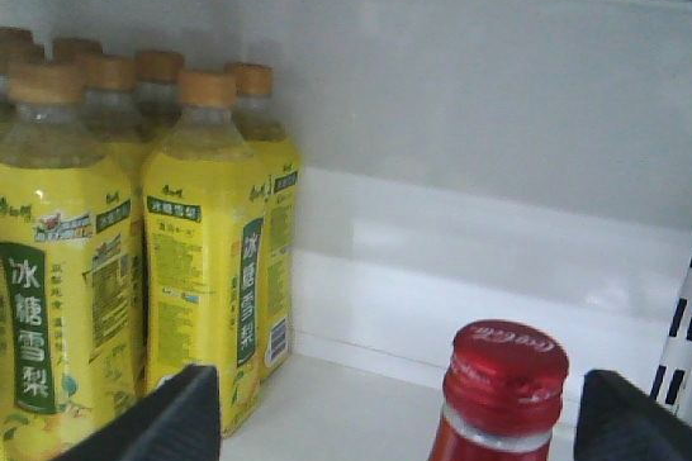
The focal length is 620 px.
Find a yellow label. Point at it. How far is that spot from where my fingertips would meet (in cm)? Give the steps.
Where the fingertips would meet: pixel (405, 411), depth ≈ 12.0 cm
Yellow label: pixel (204, 205), depth ≈ 33.1 cm
Ahead = object depth - fingertip depth = 33.1 - 12.0 = 21.1 cm
Right of the fingertips ≈ -10.6 cm
Down from the fingertips ≈ -5.7 cm
Distance = sqrt(ahead^2 + right^2 + down^2) = sqrt(21.1^2 + (-10.6)^2 + (-5.7)^2) = 24.3 cm
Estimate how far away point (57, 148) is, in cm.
29.3
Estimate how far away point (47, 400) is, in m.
0.315
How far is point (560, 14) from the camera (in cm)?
36.6
